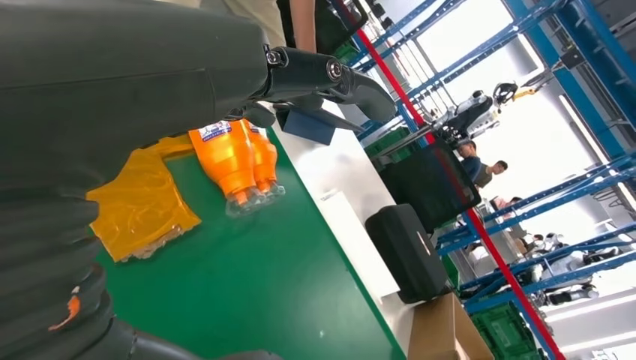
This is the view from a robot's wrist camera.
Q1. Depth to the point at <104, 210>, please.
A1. about 34.9 centimetres

